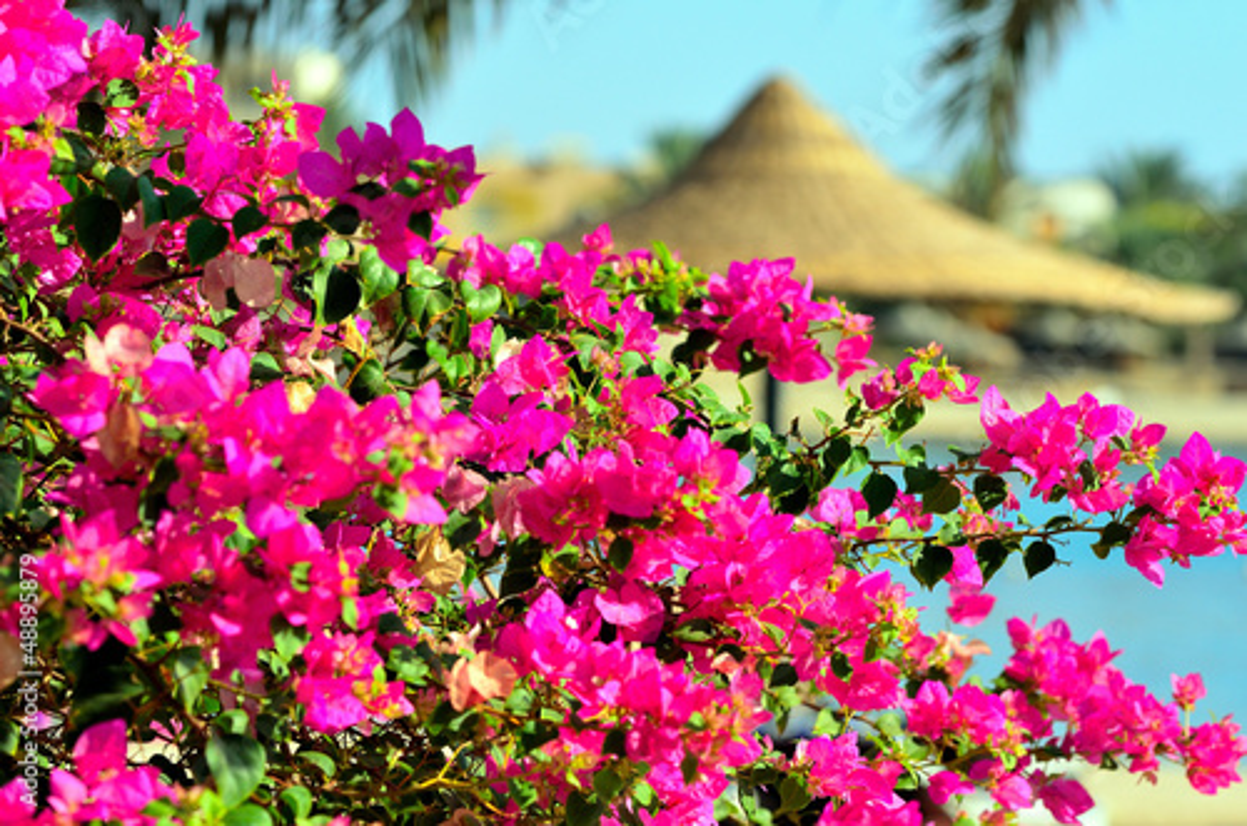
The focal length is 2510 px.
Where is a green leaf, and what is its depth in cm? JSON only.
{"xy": [235, 767], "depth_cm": 165.6}
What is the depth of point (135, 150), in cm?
179.6
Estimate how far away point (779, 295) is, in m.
1.84
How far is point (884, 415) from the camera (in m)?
1.82
